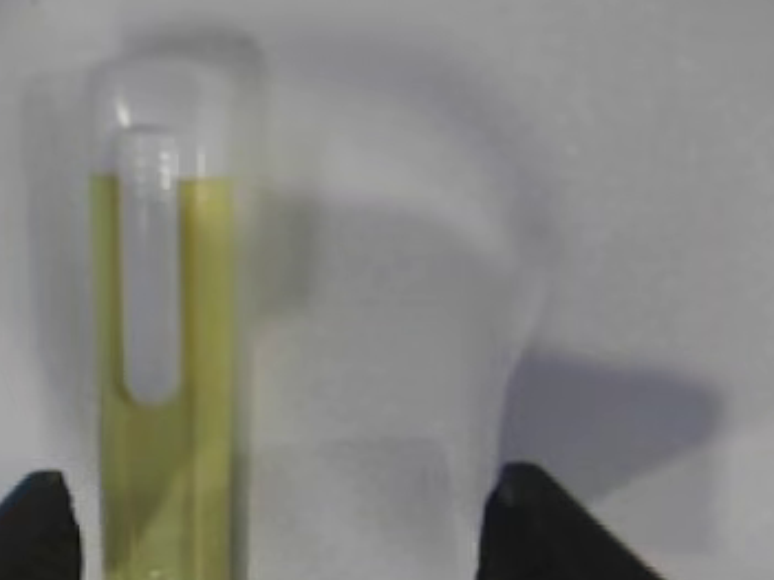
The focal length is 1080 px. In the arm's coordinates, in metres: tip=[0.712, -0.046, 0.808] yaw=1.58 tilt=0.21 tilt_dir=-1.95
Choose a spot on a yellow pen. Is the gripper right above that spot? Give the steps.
Yellow pen: pixel (164, 512)
Going straight down, the gripper lands at: (287, 451)
Error right in the picture ≈ -0.014 m
Error up in the picture ≈ -0.008 m
Picture right, in the arm's axes = (cos(yaw), sin(yaw)) = (cos(1.58), sin(1.58)) = (-0.009, 1.000)
Picture up, in the arm's axes = (-sin(yaw), cos(yaw)) = (-1.000, -0.009)
Move = error right * picture right + error up * picture up = -0.014 * (-0.009, 1.000) + (-0.008) * (-1.000, -0.009) = (0.008, -0.014) m
New position = tip + move = (0.712, -0.046) + (0.008, -0.014) = (0.720, -0.060) m
Length of the move = sqrt(0.008^2 + (-0.014)^2) = 0.016 m
Lined up (within 0.02 m)? 0.016 < 0.02, so yes
